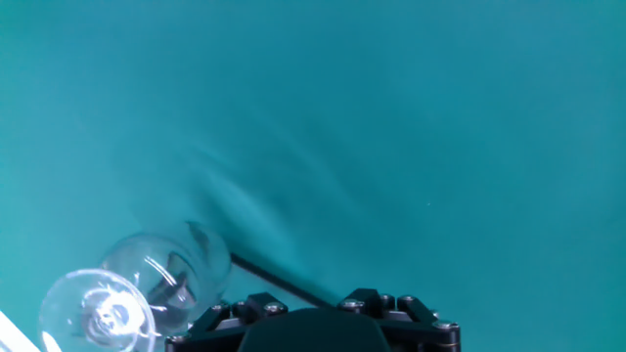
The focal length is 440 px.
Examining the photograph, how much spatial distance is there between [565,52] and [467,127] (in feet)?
0.295

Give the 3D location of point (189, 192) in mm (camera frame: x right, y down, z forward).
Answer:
(-119, 9, 411)

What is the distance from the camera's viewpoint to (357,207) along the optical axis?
1.293 feet

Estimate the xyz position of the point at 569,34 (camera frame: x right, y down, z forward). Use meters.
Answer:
(0.191, -0.112, 0.335)

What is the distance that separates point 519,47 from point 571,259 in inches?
7.42

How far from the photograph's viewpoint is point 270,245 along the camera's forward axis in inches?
16.38

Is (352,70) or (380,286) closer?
(352,70)

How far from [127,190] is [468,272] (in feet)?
1.064

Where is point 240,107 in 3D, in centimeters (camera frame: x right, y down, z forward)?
(-6.6, -6.5, 38.1)

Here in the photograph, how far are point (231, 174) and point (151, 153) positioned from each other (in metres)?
0.076

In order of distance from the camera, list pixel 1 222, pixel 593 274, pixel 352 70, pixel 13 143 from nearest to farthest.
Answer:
pixel 352 70 → pixel 593 274 → pixel 13 143 → pixel 1 222

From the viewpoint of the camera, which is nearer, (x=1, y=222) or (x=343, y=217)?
(x=343, y=217)

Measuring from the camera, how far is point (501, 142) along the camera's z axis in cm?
36.3

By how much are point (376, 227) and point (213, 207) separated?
0.151 m

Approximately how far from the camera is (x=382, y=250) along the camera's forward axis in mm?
403

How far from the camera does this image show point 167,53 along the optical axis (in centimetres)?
37.5

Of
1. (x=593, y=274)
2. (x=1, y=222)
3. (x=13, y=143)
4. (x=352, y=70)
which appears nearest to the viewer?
(x=352, y=70)

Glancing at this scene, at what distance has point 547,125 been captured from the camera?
356mm

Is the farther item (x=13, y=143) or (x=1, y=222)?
(x=1, y=222)

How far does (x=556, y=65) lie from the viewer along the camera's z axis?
1.122 feet

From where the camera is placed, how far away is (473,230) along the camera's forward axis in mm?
388

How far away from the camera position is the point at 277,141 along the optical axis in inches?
15.19

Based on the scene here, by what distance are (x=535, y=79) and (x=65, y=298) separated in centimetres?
35.7
